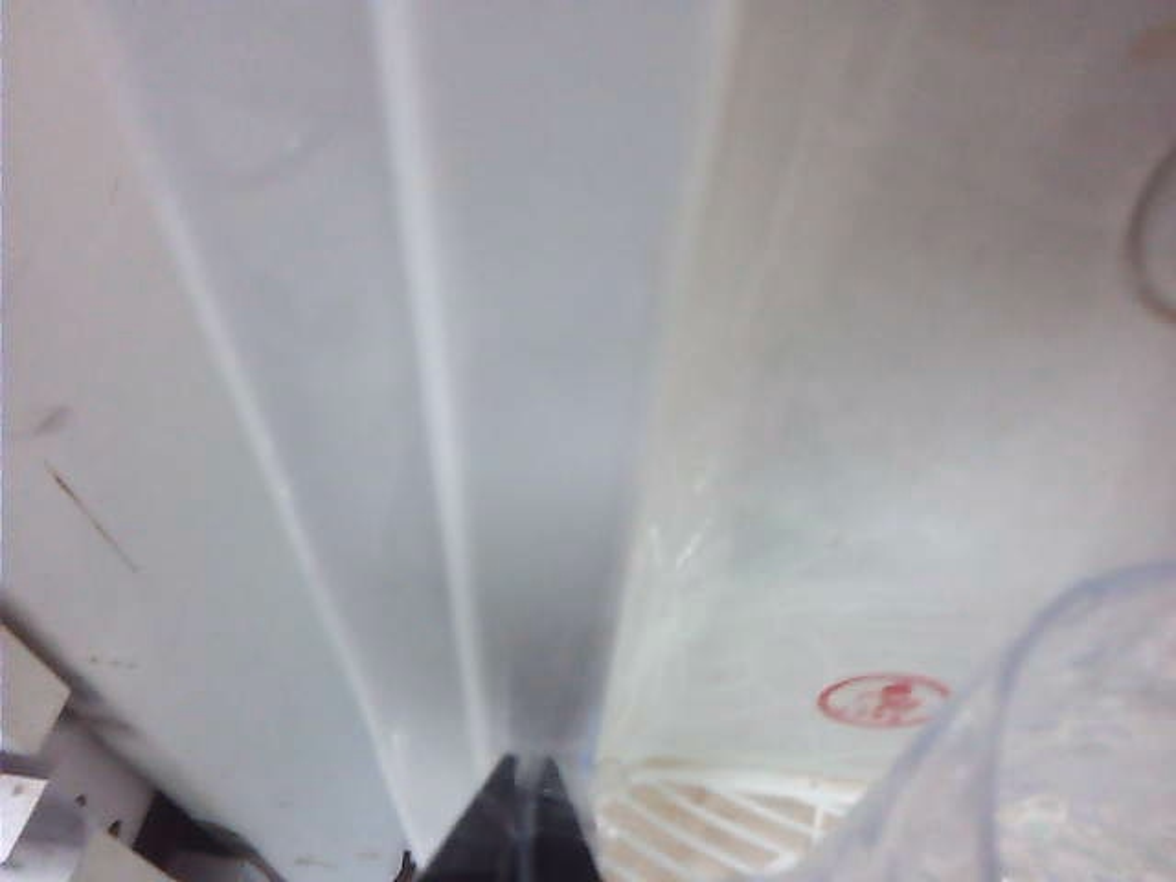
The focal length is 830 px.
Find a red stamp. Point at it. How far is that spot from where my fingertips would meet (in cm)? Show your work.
Where the fingertips would meet: at (522, 778), depth ≈ 9.5 cm
Red stamp: at (882, 699), depth ≈ 17.0 cm
Ahead = object depth - fingertip depth = 17.0 - 9.5 = 7.5 cm
Right of the fingertips ≈ 6.6 cm
Down from the fingertips ≈ 1.4 cm
Distance = √(ahead² + right² + down²) = √(7.5² + 6.6² + 1.4²) = 10.1 cm
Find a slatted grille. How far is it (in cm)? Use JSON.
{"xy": [735, 816], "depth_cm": 20.4}
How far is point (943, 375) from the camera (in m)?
0.102
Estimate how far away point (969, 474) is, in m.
0.115
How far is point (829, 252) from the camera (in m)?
0.091
